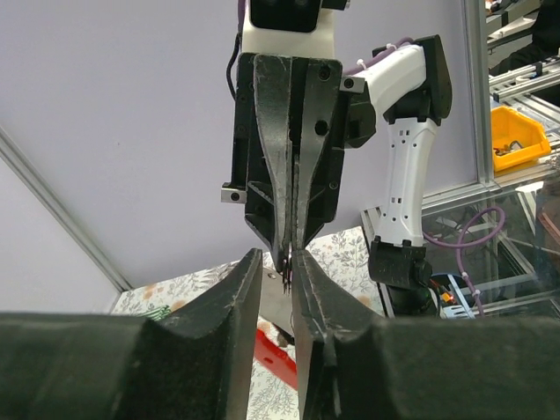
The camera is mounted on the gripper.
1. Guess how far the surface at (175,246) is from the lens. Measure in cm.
The depth is 95.9 centimeters.
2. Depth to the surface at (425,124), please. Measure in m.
0.500 meters, roughly.
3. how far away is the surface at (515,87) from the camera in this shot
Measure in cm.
Approximately 107.7 centimeters.
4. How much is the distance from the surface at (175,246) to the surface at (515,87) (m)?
Close to 1.161 meters.
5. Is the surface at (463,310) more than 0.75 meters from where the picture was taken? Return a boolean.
False
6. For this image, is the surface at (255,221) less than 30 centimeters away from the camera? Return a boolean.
True
